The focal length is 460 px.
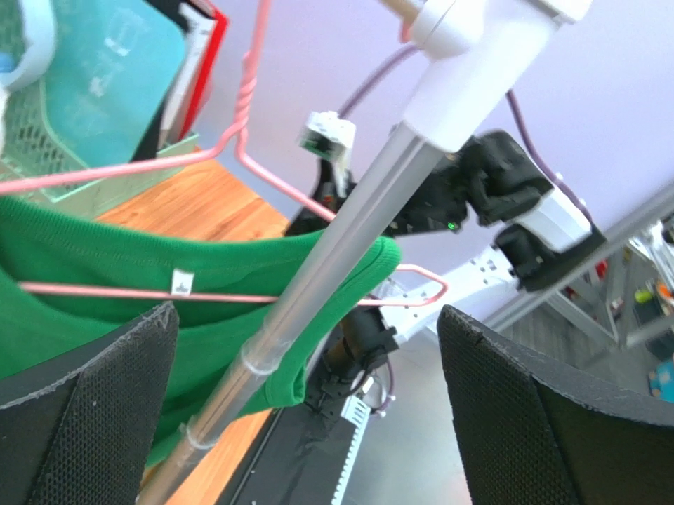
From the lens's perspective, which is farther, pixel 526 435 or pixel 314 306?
pixel 314 306

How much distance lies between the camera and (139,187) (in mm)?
748

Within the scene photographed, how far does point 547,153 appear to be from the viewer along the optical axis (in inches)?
31.53

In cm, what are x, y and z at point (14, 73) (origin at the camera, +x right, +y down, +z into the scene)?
(-39.9, -22.1, 53.5)

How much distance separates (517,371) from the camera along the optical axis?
94mm

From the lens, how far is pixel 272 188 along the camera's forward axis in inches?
37.37

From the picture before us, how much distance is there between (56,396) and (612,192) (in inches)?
35.40

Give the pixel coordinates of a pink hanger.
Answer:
(246,85)

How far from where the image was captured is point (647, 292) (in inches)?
135.38

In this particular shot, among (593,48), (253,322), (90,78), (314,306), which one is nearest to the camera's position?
(314,306)

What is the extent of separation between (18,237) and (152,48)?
1.564ft

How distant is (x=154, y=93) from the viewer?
620 mm

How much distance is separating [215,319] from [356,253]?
5.98 inches

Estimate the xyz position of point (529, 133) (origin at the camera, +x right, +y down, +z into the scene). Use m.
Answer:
(0.323, -0.201, 0.792)

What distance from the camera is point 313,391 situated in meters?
0.711

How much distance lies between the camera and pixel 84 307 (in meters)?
0.262

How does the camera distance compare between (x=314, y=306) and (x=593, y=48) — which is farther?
(x=593, y=48)

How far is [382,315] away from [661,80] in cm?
53.9
